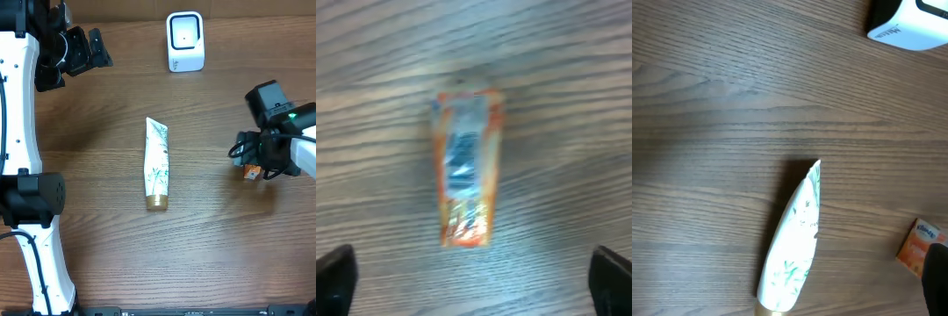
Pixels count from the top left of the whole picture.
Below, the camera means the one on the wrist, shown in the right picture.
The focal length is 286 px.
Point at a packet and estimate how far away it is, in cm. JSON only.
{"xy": [919, 246], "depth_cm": 42.9}
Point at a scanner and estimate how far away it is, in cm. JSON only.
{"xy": [923, 19], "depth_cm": 28.5}
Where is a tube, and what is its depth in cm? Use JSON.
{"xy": [794, 238], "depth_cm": 32.5}
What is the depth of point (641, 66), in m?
0.277
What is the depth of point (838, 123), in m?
0.358
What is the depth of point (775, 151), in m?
0.342
